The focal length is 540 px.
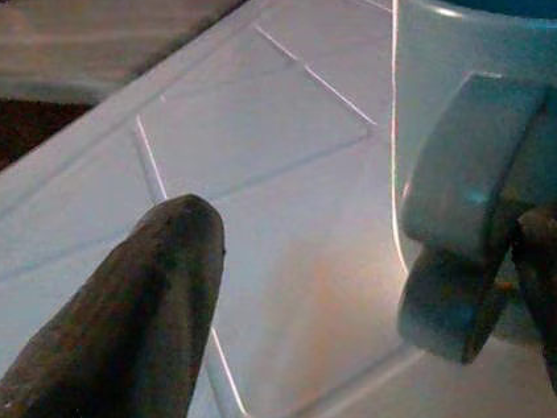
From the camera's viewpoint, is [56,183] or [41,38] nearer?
[56,183]

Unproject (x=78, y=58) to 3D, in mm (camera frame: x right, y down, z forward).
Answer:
(-155, -117, 427)

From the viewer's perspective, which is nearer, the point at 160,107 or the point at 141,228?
the point at 141,228

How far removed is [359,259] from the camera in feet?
0.609

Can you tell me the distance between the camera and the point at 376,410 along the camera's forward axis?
136 millimetres

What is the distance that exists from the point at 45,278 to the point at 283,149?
0.117m

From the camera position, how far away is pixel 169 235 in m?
0.082

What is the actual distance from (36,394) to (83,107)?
327mm

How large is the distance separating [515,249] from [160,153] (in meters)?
0.213

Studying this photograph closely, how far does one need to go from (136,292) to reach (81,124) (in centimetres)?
27.3

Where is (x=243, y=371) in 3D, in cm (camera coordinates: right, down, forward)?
(-1.0, 4.6, 15.4)

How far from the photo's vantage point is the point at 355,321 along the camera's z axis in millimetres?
162

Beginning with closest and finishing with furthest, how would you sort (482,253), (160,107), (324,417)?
1. (482,253)
2. (324,417)
3. (160,107)

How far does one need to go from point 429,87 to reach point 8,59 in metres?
0.435

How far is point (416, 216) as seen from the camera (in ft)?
0.273

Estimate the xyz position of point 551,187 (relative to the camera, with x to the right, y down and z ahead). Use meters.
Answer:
(0.050, -0.004, 0.094)

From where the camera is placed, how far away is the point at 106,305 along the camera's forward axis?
0.226ft

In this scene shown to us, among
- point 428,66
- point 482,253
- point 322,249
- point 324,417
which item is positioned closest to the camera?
point 482,253

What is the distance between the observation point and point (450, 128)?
0.290ft

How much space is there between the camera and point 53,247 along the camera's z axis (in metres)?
0.222

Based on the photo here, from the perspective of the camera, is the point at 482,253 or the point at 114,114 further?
the point at 114,114

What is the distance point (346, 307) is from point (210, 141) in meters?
0.143

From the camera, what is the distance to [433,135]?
0.090 metres
